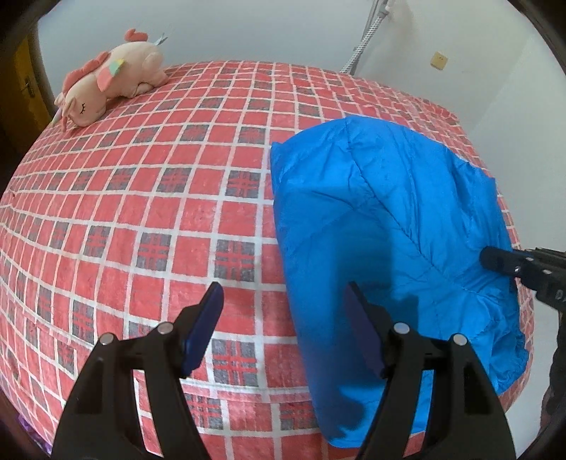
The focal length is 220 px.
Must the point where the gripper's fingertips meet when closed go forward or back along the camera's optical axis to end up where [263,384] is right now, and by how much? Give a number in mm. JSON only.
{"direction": "forward", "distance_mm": 34}

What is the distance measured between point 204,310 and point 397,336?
0.262 ft

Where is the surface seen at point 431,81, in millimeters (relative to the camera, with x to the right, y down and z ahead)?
(781, -797, 733)

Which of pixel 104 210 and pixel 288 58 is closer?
pixel 104 210

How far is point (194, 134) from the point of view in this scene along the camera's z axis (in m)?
0.300

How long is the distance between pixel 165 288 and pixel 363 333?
0.191m

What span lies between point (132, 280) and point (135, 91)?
47.0cm

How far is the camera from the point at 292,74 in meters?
0.457

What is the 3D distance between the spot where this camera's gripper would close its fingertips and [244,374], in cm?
10.8

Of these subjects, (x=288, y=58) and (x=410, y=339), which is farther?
(x=288, y=58)

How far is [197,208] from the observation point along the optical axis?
9.47 inches

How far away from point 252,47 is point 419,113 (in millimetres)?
732

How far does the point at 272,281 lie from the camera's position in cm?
21.4

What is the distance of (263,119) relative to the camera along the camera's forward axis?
1.106 ft

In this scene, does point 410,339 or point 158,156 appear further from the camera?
point 158,156

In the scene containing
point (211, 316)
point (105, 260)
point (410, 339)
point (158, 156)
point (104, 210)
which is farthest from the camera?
point (158, 156)

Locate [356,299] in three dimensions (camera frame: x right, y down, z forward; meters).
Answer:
(0.033, 0.030, 0.091)

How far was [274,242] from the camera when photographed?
0.768ft

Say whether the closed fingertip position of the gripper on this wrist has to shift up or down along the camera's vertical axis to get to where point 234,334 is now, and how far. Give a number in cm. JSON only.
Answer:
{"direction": "down", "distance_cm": 5.9}

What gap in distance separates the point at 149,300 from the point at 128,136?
29.8 cm

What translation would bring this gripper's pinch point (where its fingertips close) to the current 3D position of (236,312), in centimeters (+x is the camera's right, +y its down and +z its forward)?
(-4.4, 4.0, 6.3)

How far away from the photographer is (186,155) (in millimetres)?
277

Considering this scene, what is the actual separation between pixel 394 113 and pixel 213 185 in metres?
0.469

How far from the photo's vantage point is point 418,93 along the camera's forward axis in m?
0.816

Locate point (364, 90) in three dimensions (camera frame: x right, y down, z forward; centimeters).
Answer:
(22.4, -39.6, 47.9)

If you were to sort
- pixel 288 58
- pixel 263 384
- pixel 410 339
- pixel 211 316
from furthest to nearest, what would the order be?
1. pixel 288 58
2. pixel 263 384
3. pixel 211 316
4. pixel 410 339

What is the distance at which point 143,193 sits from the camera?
0.240 meters
